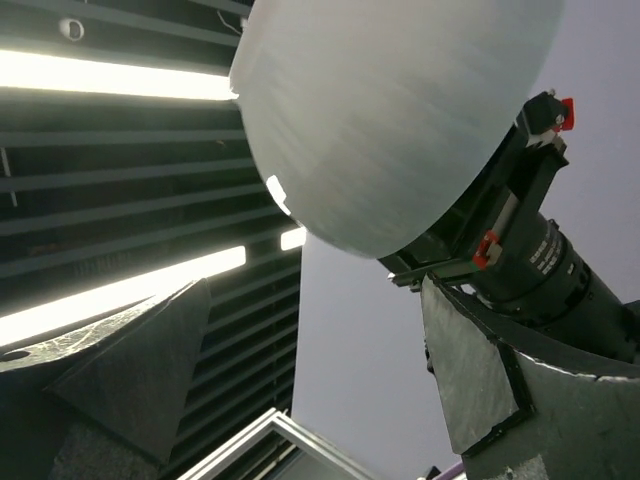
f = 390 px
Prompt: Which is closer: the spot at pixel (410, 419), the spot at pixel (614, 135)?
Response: spot at pixel (614, 135)

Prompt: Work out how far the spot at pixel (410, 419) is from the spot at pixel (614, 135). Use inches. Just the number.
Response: 22.3

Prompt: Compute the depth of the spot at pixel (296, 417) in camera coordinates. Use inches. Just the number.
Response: 37.5

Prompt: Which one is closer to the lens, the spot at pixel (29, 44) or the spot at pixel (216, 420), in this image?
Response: spot at pixel (29, 44)

